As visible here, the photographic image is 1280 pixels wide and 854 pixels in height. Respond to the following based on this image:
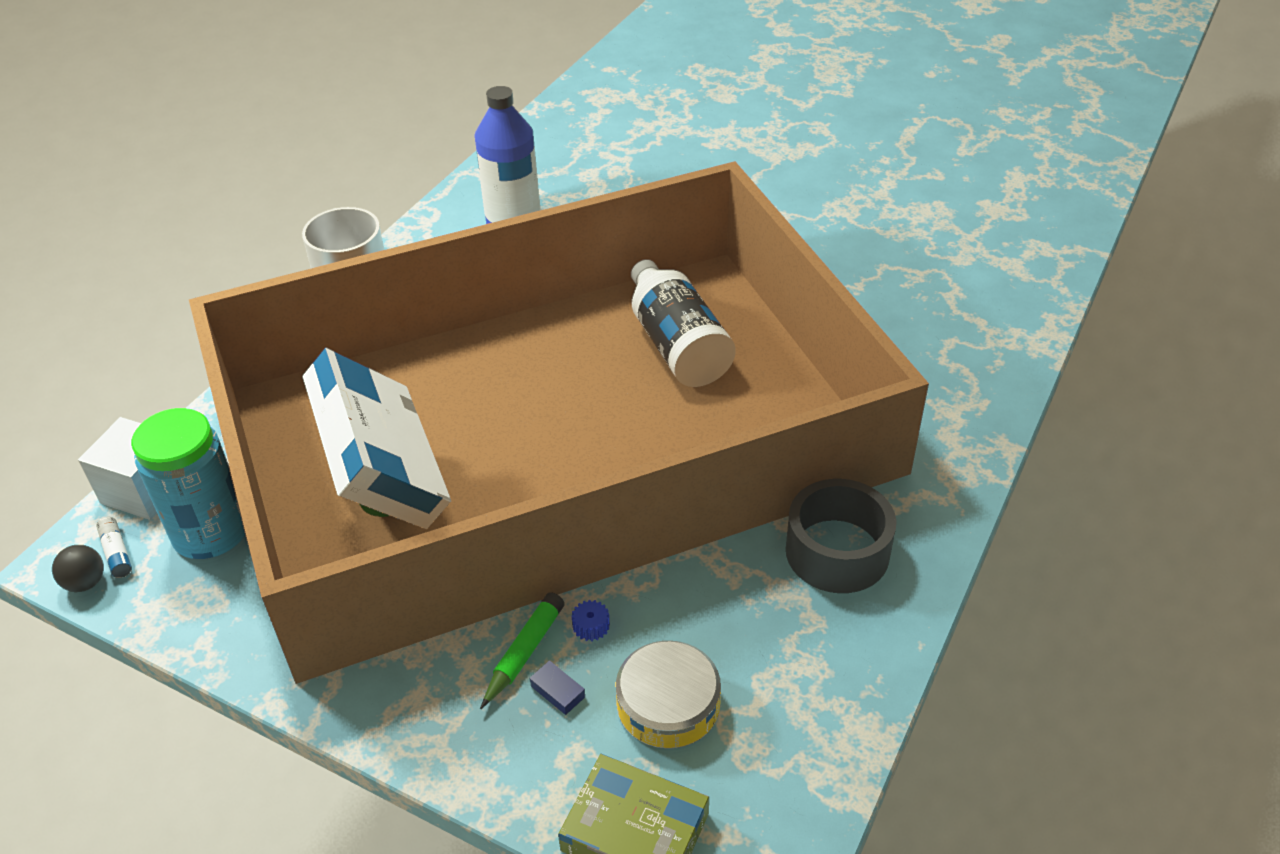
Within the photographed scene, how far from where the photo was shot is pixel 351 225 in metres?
1.375

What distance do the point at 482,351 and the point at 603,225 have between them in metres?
0.191

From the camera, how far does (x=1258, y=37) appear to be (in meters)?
3.147

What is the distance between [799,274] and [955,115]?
53.6cm

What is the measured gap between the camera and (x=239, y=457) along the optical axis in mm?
1051

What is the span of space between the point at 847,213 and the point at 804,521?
1.698ft

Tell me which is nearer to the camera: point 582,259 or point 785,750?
point 785,750

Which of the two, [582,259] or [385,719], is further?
[582,259]

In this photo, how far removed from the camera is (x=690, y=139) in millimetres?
1620

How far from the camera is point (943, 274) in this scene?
4.608 feet

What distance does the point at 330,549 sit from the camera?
1.128 metres

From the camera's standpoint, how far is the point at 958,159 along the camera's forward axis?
1573mm

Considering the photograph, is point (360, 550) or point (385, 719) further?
point (360, 550)

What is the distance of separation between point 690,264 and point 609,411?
26.0 cm

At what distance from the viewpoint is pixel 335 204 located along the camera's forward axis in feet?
8.846

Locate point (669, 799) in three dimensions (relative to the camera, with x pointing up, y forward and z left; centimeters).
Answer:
(-28.0, 91.6, -2.2)

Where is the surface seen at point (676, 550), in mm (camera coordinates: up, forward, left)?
(-113, 1116, -33)
